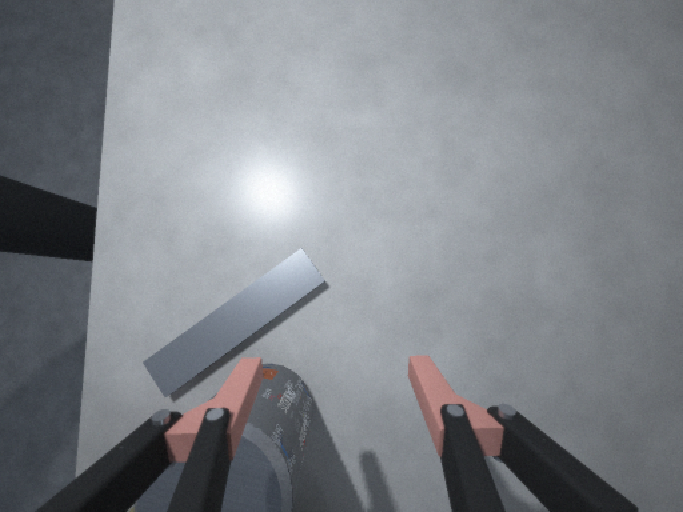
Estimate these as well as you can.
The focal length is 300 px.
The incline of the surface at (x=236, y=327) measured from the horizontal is 0°.
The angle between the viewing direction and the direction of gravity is 6°.
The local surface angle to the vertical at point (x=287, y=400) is 0°.
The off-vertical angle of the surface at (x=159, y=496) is 90°.
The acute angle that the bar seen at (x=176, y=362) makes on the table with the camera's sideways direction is 36°.
